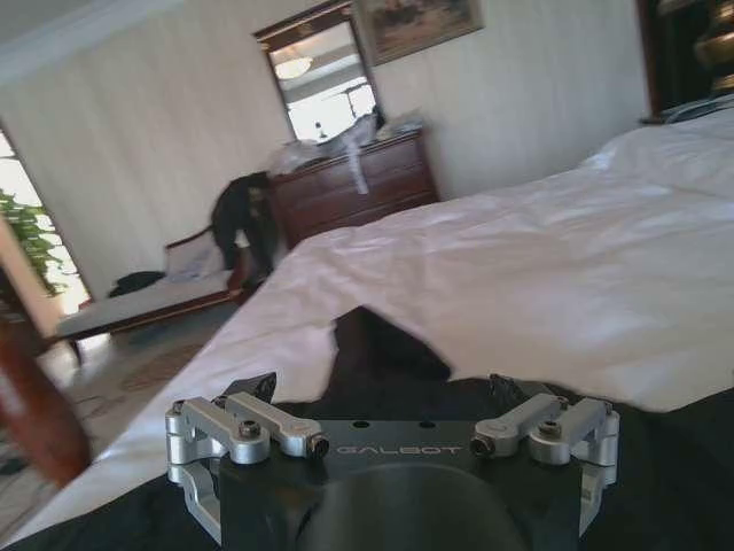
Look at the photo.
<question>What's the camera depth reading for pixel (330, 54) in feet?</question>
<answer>Somewhere near 10.7 feet.</answer>
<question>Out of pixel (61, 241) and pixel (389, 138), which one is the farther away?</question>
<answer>Pixel (61, 241) is farther.</answer>
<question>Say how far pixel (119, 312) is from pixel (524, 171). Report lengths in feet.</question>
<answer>Roughly 10.5 feet in a straight line.</answer>
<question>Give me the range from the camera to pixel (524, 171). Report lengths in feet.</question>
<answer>Maybe 11.1 feet.</answer>
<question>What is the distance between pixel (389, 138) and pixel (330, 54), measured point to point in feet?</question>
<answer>approx 2.8 feet</answer>
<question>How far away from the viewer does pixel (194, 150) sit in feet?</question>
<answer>It's roughly 11.9 feet from the lens.</answer>
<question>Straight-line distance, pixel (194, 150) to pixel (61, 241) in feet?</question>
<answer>Around 5.1 feet, point to point.</answer>
